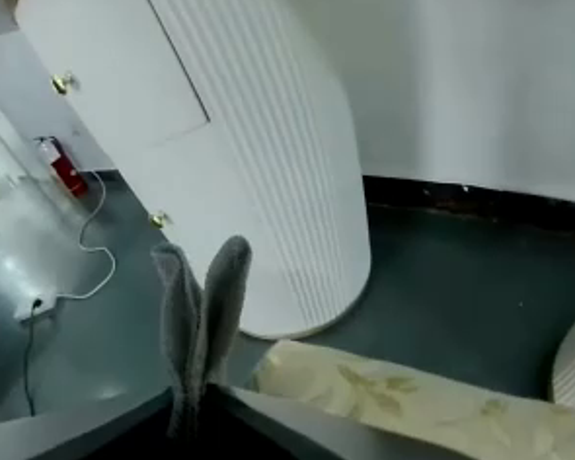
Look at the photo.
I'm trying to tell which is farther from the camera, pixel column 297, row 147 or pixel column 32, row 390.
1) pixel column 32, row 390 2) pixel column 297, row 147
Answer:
1
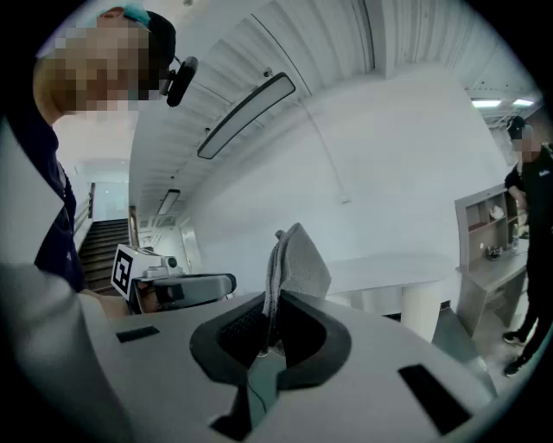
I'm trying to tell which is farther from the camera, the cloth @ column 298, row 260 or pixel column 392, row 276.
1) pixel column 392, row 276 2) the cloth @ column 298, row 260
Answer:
1
